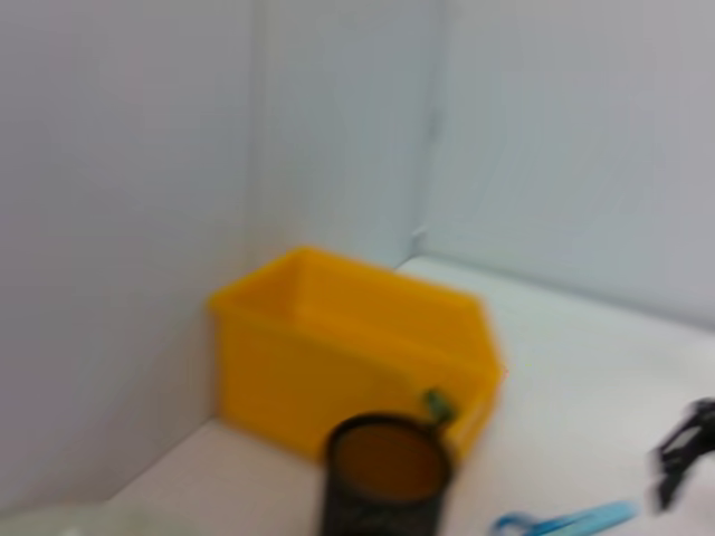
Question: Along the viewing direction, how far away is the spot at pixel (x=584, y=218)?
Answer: It's roughly 84.3 centimeters from the lens.

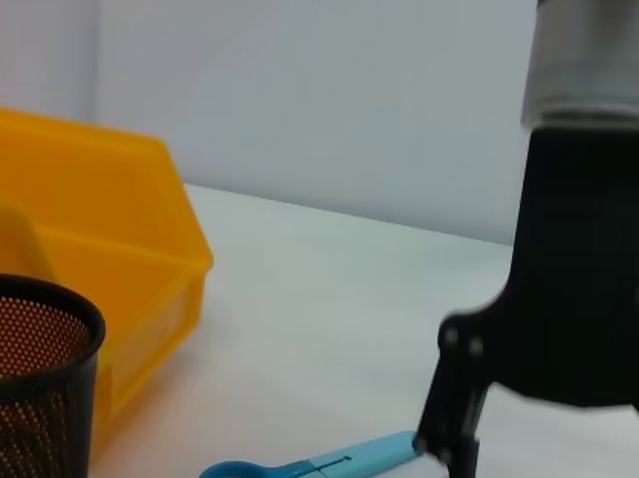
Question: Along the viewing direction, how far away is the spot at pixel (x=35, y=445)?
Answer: It's roughly 28.2 centimeters from the lens.

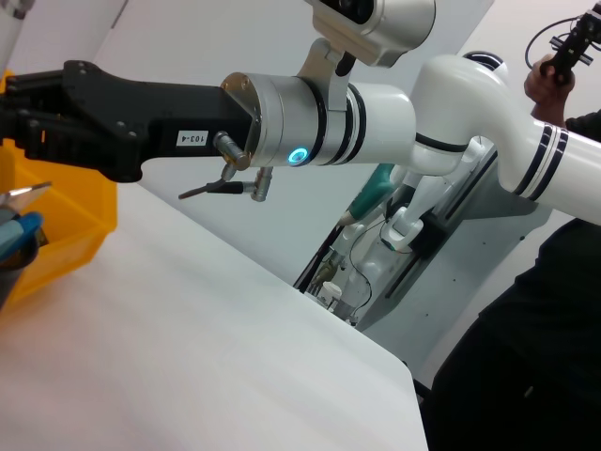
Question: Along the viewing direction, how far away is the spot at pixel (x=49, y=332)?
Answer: It's roughly 41.3 centimeters from the lens.

